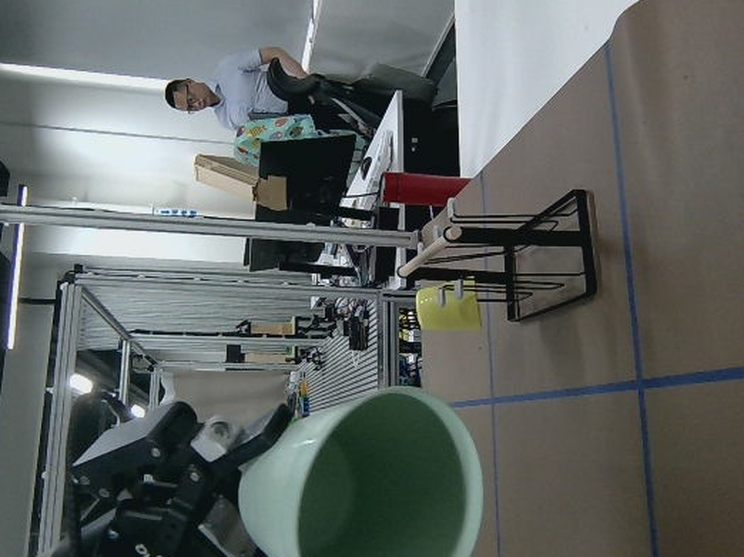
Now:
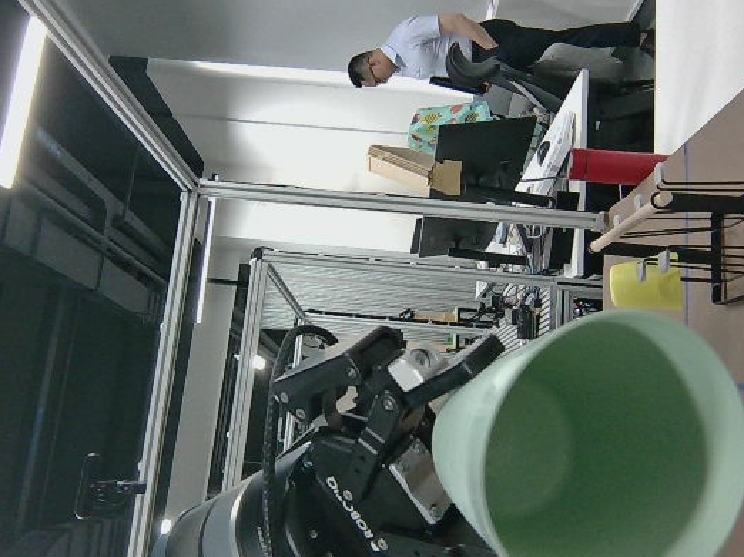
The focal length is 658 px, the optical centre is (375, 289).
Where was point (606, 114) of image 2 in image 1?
[422, 131]
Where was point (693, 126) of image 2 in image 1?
[490, 152]
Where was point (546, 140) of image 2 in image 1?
[368, 155]
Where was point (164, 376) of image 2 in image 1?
out of view
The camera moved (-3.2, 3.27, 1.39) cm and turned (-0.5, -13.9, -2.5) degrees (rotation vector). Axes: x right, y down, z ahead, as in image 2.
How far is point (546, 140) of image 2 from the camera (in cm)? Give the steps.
Match in image 1: (368, 155)
Lens distortion: small
Without the rotation = (368, 155) rotated by (0.5, 13.9, 2.5) degrees = (537, 148)
Shift in x = 537 - 546 = -9 px, too small to triangulate
Depth by eye ≈ 258.6 cm
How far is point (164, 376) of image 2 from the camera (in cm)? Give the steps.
Match in image 1: out of view, so can't triangulate
Depth by eye ≈ 131.5 cm
